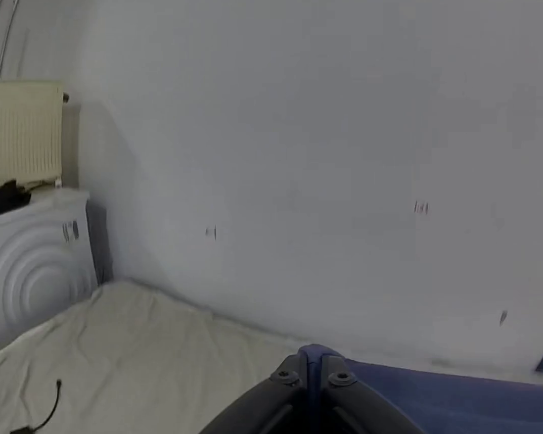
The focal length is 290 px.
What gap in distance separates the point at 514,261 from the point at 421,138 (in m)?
0.44

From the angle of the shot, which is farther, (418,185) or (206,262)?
(206,262)

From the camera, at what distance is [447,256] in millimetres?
672

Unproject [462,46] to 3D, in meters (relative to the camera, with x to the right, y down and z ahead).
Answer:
(0.473, -0.459, 0.551)

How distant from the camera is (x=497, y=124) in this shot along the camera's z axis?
554 millimetres

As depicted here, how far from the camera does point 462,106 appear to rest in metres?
0.59

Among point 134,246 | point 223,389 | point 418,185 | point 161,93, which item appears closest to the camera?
point 223,389

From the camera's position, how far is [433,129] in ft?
2.08

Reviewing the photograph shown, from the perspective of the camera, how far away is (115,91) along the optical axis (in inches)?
42.66

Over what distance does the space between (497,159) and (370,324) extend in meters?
0.60

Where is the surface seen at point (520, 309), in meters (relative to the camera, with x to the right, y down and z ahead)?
(0.718, 0.270, 0.593)

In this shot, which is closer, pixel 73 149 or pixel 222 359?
pixel 222 359

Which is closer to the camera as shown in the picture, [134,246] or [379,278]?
[379,278]

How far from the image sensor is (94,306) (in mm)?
866

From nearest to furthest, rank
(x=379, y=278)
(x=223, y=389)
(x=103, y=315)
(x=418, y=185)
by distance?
1. (x=223, y=389)
2. (x=418, y=185)
3. (x=379, y=278)
4. (x=103, y=315)

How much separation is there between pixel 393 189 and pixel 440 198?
12.8 centimetres

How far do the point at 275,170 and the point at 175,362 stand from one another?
60.7 centimetres

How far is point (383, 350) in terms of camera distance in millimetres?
795

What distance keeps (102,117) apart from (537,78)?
1.61m

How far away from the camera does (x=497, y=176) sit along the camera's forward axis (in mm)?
579

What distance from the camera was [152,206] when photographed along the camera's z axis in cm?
108.0

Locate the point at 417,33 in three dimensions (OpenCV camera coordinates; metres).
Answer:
(0.363, -0.496, 0.594)

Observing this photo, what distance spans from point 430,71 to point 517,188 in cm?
38.7
